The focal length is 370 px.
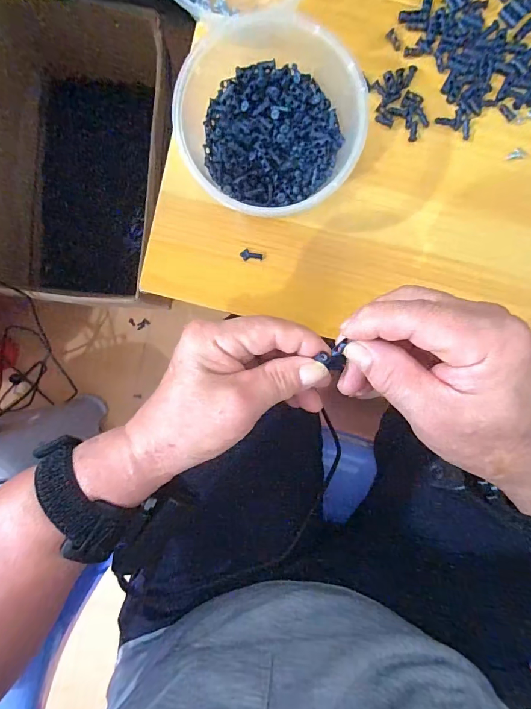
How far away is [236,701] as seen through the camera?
188mm

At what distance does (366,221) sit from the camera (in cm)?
33.8

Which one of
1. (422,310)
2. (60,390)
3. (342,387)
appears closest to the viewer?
(422,310)

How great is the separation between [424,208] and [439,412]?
22.8 centimetres

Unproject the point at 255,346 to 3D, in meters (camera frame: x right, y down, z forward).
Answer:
(-0.006, -0.004, 0.212)

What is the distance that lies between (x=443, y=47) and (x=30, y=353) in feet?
3.019

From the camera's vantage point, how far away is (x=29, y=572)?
19.4cm

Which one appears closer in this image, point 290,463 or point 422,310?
point 422,310

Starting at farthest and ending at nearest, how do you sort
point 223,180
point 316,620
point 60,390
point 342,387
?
point 60,390, point 223,180, point 316,620, point 342,387

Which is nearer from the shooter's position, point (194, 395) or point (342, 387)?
point (194, 395)

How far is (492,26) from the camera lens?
326 millimetres

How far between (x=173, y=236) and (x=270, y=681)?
335 mm

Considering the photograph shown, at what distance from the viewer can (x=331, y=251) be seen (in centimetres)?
34.1

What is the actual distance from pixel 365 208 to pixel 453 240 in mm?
85

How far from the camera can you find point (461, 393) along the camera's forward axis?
7.17 inches

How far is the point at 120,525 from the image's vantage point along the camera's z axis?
224 millimetres

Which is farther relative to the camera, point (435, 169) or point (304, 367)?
point (435, 169)

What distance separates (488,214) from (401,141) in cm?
10.1

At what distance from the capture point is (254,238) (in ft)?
1.130

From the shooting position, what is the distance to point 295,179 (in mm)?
320

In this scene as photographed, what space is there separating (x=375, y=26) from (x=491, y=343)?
0.314 m

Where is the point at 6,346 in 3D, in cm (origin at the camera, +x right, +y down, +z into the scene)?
(-56.8, -1.6, 81.0)

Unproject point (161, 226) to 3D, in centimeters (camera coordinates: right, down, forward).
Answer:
(-9.6, -11.7, 34.4)
